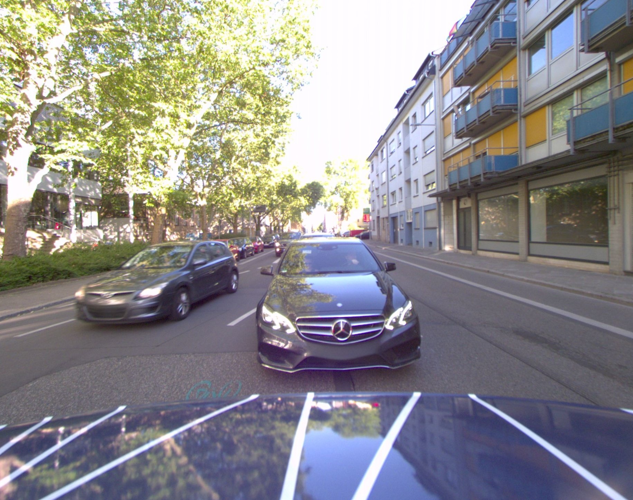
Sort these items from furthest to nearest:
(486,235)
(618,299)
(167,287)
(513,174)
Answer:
(486,235) → (513,174) → (618,299) → (167,287)

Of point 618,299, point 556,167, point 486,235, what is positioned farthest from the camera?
point 486,235

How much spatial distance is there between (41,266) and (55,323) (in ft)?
16.0

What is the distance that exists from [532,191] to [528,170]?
1876 mm

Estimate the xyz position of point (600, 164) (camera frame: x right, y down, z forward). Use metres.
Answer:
(8.56, -2.60, 9.51)

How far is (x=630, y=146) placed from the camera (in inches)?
309

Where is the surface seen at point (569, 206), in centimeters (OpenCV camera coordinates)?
(1348, -231, 1688)

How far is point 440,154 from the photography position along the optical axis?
21.0m

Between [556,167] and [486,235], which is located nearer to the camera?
[556,167]

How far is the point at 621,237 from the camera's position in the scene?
29.6ft

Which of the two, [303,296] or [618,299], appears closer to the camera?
[303,296]

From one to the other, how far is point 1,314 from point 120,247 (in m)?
9.31

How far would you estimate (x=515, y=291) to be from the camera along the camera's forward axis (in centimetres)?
886

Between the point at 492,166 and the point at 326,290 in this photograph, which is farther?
the point at 492,166

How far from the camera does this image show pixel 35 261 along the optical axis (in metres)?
10.1

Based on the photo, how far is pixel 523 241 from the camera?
43.3ft

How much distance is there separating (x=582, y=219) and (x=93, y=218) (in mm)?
38527

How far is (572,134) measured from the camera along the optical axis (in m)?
8.69

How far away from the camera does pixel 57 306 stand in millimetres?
8109

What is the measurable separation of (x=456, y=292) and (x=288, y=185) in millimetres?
35361

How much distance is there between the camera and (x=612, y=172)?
358 inches

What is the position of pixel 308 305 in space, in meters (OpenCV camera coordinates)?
(-0.09, 0.60, 3.47)

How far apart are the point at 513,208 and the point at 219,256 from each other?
15.8 metres
